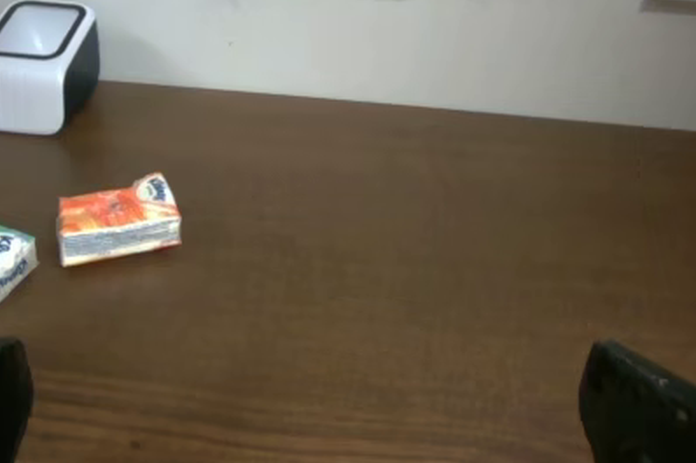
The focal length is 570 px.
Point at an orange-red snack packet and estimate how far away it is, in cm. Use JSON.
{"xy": [119, 222], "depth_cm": 35.7}
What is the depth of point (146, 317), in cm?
32.9
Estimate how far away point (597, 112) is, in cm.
63.5
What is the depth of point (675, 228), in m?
0.457
